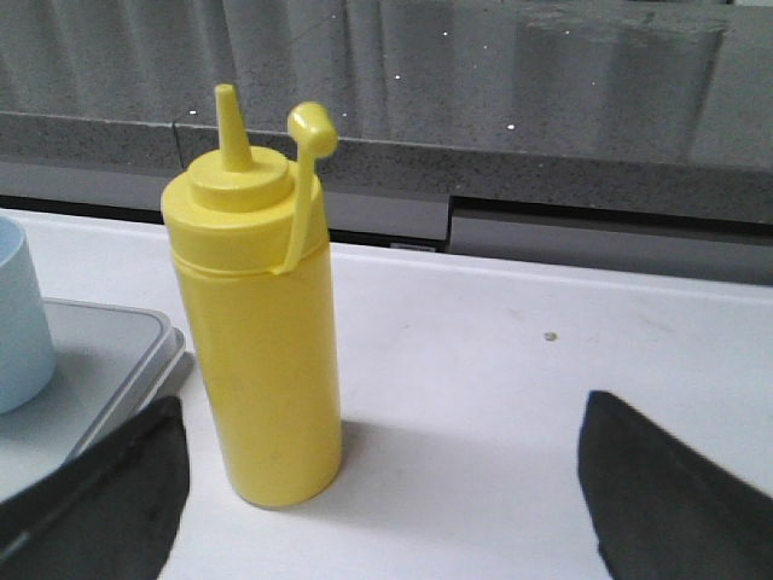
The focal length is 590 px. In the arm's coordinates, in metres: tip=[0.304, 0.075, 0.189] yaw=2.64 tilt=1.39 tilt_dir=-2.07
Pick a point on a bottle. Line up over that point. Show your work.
Bottle: at (245, 220)
Going straight down, the gripper lands: below the image
Gap right in the image ≈ -0.051 m
Gap up in the image ≈ 0.104 m
Image right, in the arm's axes = (cos(yaw), sin(yaw)) = (cos(2.64), sin(2.64)) = (-0.877, 0.481)
Image up, in the arm's axes = (-sin(yaw), cos(yaw)) = (-0.481, -0.877)
Move = gap right × image right + gap up × image up = -0.051 × (-0.877, 0.481) + 0.104 × (-0.481, -0.877) = (-0.005, -0.116) m
New position = tip + move = (0.304, 0.075) + (-0.005, -0.116) = (0.299, -0.041) m
Distance to move = √((-0.005)² + (-0.116)²) = 0.116 m
Lined up to begin with (within 0.02 m)? 0.116 ≥ 0.02, so no
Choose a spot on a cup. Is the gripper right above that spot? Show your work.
Cup: at (28, 359)
Going straight down, the gripper lands: below the image
Gap right in the image ≈ -0.183 m
Gap up in the image ≈ 0.151 m
Image right, in the arm's axes = (cos(yaw), sin(yaw)) = (cos(2.64), sin(2.64)) = (-0.877, 0.481)
Image up, in the arm's axes = (-sin(yaw), cos(yaw)) = (-0.481, -0.877)
Move = gap right × image right + gap up × image up = -0.183 × (-0.877, 0.481) + 0.151 × (-0.481, -0.877) = (0.088, -0.220) m
New position = tip + move = (0.304, 0.075) + (0.088, -0.220) = (0.392, -0.145) m
Distance to move = √(0.088² + (-0.220)²) = 0.237 m
Lined up (within 0.02 m)? 0.237 ≥ 0.02, so no
